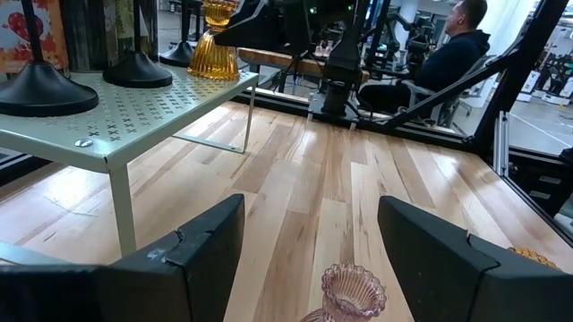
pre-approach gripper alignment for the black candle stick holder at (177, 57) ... left by 174 mm and up by 58 mm
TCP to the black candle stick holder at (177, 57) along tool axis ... 351 mm
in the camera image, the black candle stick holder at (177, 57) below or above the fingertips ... above
